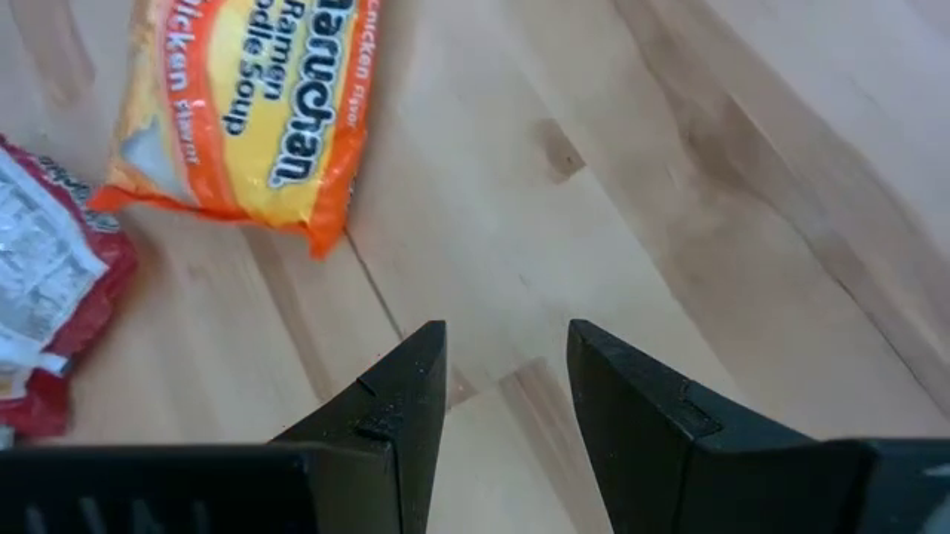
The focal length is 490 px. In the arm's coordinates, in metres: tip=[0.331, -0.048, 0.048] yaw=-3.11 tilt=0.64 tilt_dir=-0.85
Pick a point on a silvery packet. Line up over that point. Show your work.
Silvery packet: pixel (36, 282)
Where the gripper would land: (569, 343)
Gap right in the image ≈ -0.227 m
Gap up in the image ≈ 0.023 m
Image right, in the arm's axes = (cos(yaw), sin(yaw)) = (cos(-3.11), sin(-3.11)) = (-1.000, -0.032)
Image up, in the arm's axes = (-sin(yaw), cos(yaw)) = (0.032, -1.000)
Move = gap right * image right + gap up * image up = -0.227 * (-1.000, -0.032) + 0.023 * (0.032, -1.000) = (0.228, -0.016) m
Goal = tip + move = (0.331, -0.048) + (0.228, -0.016) = (0.559, -0.064) m
Distance to move = sqrt(0.228^2 + (-0.016)^2) = 0.229 m
Already lined up (within 0.02 m)? 0.229 >= 0.02, so no
